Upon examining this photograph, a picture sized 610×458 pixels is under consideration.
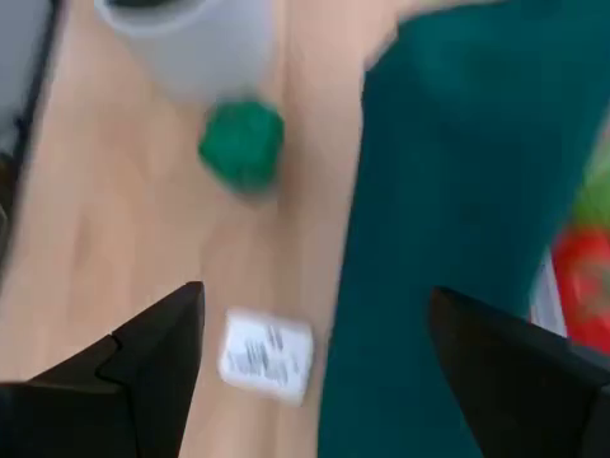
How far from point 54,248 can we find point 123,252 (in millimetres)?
56

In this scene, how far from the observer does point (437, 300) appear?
0.106m

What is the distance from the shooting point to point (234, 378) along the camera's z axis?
0.729ft

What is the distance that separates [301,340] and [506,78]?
15.1 centimetres

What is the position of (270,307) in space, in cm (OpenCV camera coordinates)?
(-2.0, 4.4, 23.1)

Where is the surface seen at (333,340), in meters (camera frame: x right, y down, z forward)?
(0.013, 0.052, 0.194)

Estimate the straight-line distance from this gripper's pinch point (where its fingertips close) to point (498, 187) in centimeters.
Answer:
8.5

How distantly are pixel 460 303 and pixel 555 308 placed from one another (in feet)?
0.230

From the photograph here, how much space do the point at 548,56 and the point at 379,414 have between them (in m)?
0.151

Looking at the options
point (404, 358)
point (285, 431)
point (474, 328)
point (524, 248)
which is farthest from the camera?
point (285, 431)

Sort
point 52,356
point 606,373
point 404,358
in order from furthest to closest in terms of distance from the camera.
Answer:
1. point 52,356
2. point 404,358
3. point 606,373

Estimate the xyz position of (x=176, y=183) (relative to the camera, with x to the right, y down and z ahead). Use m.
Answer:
(-0.085, -0.030, 0.266)

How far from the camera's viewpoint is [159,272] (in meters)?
0.249

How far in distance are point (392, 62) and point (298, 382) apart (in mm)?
163

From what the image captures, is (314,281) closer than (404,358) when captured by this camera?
No

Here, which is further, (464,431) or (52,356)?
(52,356)

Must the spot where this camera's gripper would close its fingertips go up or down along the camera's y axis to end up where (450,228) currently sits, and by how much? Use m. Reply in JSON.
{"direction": "up", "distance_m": 0.020}

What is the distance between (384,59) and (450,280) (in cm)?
10.8

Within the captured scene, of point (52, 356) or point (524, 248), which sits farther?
point (52, 356)

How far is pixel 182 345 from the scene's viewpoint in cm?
8.2

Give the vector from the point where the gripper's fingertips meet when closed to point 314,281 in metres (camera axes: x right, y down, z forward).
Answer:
(0.003, 0.010, 0.121)

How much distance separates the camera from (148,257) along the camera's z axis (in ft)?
0.833

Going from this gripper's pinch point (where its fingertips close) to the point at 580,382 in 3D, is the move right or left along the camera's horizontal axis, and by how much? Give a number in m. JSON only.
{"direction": "right", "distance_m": 0.040}

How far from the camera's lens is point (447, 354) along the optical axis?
0.330ft

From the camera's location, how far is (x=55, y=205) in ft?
0.914

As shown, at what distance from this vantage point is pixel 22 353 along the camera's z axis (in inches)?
9.85

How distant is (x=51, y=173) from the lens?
288mm
